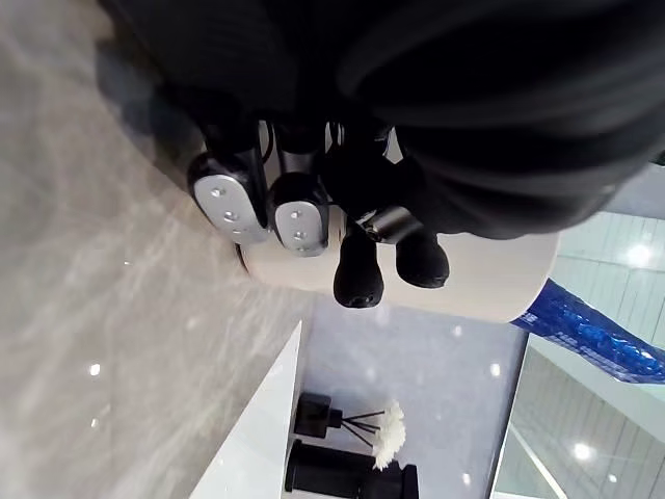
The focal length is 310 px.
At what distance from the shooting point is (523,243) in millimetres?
140

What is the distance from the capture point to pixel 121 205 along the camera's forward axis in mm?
77

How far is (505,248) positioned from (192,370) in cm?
14.6

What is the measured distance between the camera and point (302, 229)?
0.103 meters

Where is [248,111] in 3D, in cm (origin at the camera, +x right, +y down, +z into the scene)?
(-2.2, -3.5, 7.2)

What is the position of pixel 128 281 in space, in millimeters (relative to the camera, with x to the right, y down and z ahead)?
(-58, 5, 84)

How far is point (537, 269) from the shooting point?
0.146 m

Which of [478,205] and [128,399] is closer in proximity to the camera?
[478,205]

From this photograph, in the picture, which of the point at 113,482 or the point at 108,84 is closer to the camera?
the point at 108,84

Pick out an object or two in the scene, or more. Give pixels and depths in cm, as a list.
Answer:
- cup [489, 285]: 15.0 cm

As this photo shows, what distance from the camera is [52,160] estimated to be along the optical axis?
5.8cm

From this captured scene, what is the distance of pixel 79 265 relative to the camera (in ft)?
0.224

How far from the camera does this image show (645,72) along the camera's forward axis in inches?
1.54

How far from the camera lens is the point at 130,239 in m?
0.082

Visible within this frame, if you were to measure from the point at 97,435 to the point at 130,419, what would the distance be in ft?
0.045

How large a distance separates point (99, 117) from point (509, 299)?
16.6 cm

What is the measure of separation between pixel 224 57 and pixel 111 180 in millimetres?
40

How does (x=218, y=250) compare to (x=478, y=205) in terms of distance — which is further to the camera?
(x=218, y=250)
